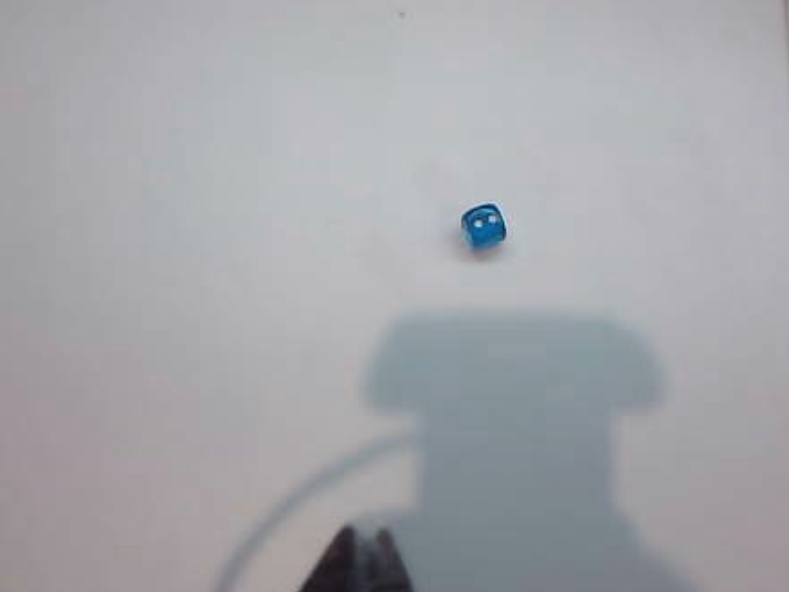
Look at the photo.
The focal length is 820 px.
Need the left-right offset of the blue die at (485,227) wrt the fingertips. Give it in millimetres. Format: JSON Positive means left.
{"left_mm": -20}
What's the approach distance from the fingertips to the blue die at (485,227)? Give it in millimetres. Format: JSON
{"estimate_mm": 156}
